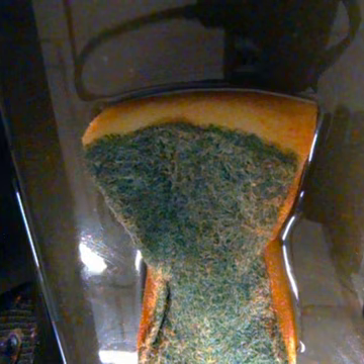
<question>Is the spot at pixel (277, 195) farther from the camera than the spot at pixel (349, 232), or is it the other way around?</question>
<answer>the spot at pixel (349, 232)</answer>
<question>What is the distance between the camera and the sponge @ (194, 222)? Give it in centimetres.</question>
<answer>9cm</answer>
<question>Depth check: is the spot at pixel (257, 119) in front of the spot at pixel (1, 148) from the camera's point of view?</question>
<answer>yes</answer>
